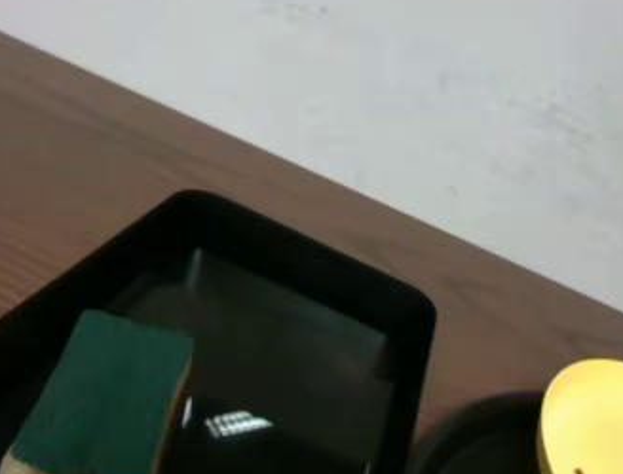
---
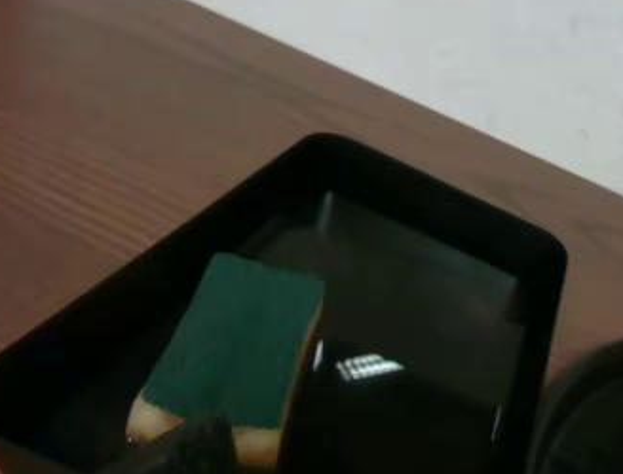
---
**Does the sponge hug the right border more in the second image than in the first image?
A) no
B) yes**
B

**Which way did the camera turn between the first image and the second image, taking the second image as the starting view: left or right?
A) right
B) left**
A

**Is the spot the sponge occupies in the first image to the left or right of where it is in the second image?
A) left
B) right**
A

